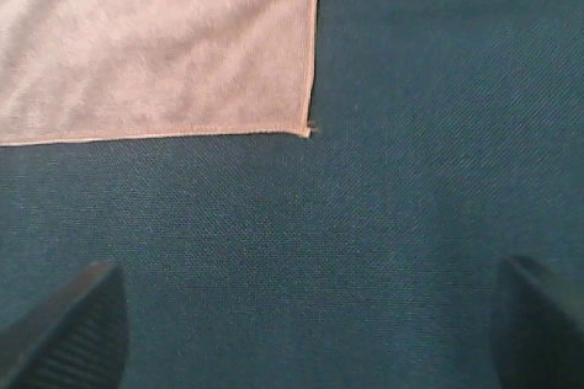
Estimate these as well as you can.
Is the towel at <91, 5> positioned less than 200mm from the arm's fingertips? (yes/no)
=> no
